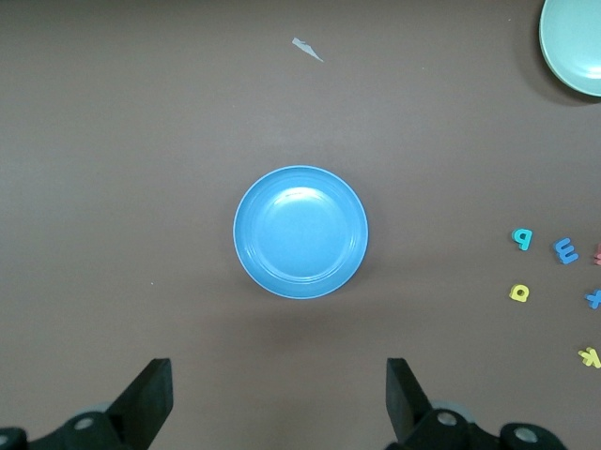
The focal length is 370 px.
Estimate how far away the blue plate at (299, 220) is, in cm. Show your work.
Actual size ≈ 19.8 cm
Opposite edges: (234, 232), (367, 232)
Apparent size = 367 - 234 = 133 px
Distance from the camera = focal length * actual size / apparent size = 370 * 19.8 / 133 = 55.1 cm
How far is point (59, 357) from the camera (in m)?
0.59
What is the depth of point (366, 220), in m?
0.53
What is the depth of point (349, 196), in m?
0.54
